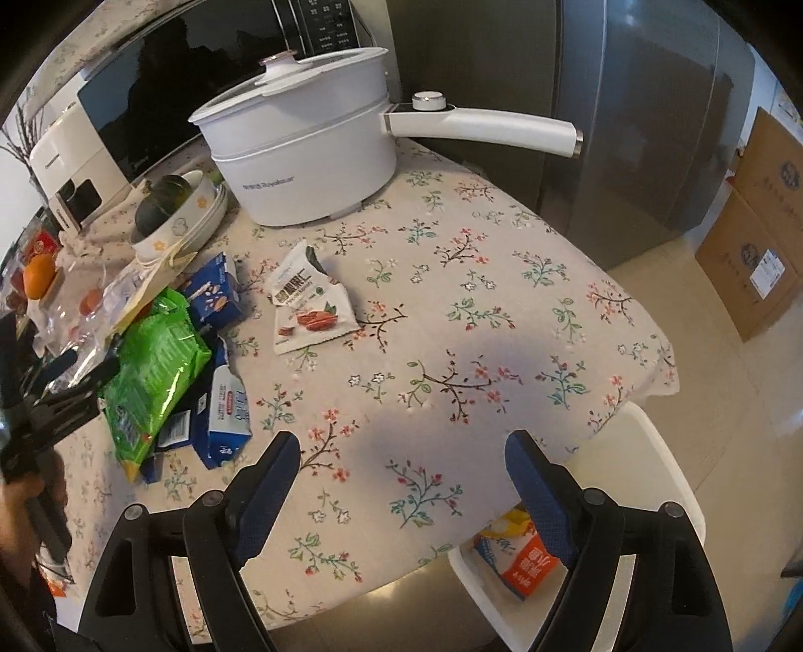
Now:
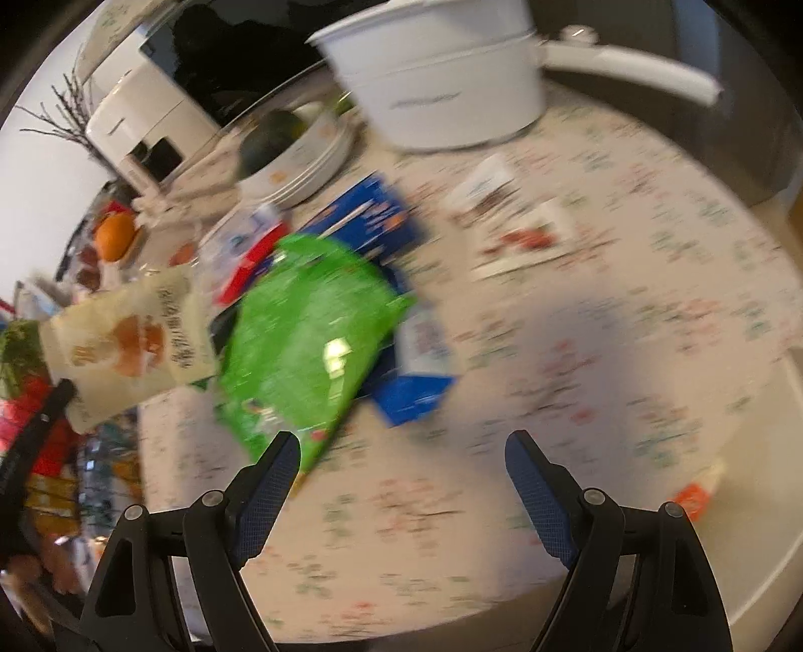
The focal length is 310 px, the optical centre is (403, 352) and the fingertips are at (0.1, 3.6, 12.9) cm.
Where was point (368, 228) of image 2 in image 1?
[206, 305]
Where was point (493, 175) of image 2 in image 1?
[293, 263]
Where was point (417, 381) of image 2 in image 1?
[220, 436]
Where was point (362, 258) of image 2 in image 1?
[198, 327]
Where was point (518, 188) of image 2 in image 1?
[310, 275]
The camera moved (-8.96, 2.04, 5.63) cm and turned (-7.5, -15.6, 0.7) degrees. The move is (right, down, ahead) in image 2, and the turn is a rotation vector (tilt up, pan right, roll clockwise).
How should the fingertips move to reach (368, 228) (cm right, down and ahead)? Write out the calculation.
Match in image 1: (206, 305)
Lens distortion: too large to triangulate
Estimated depth ≈ 22.4 cm
Right of the camera ≈ -2.7 cm
Down from the camera ≈ -9.5 cm
From the fingertips = (right, down, depth) - fingertips = (-2.7, -9.5, 22.4) - (0.1, 3.6, 12.9) = (-2.8, -13.1, 9.5) cm
Between the fingers? no
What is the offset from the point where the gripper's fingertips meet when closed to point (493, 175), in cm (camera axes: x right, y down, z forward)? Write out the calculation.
Match in image 1: (293, 263)
Lens distortion: too large to triangulate
Estimated depth ≈ 18.9 cm
Right of the camera ≈ 6.5 cm
Down from the camera ≈ -12.7 cm
From the fingertips = (right, down, depth) - fingertips = (6.5, -12.7, 18.9) - (0.1, 3.6, 12.9) = (6.4, -16.3, 6.0) cm
Between the fingers? no
